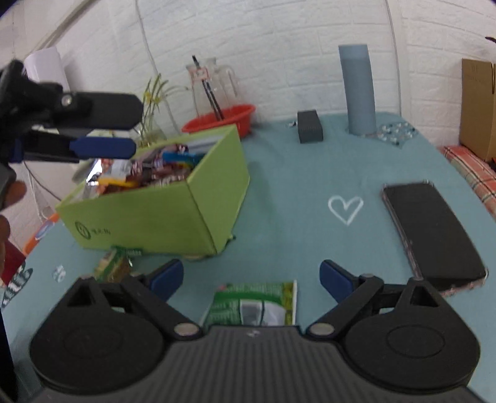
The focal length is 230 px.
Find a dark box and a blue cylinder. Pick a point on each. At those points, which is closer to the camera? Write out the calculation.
Dark box: at (309, 126), depth ≈ 42.2 cm
Blue cylinder: at (358, 90), depth ≈ 36.7 cm
Comparison: 36.7 < 42.2
Answer: blue cylinder
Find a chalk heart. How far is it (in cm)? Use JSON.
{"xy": [346, 209], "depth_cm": 24.6}
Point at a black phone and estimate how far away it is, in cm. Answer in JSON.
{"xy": [434, 229], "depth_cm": 17.6}
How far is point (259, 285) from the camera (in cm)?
16.7
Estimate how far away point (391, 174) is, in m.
0.277
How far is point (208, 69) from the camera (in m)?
0.465
